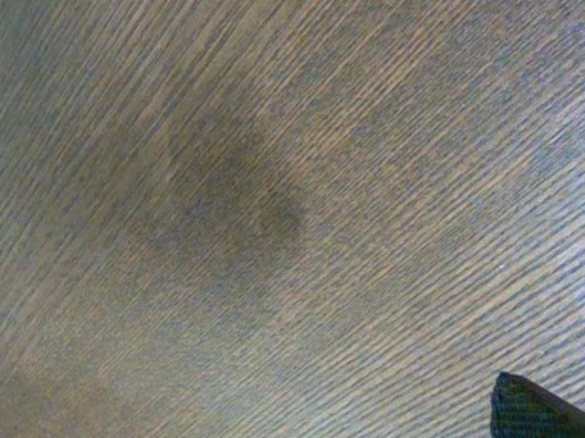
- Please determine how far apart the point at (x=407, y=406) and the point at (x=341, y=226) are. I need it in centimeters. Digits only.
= 6.8
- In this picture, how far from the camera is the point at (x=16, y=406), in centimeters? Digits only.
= 22.0
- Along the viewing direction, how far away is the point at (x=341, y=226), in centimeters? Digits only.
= 16.8
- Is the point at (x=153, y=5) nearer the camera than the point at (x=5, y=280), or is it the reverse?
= point at (x=153, y=5)
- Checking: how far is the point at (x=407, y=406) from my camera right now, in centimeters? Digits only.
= 17.8
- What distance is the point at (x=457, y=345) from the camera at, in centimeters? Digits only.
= 16.9
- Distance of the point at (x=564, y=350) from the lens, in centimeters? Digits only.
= 16.3
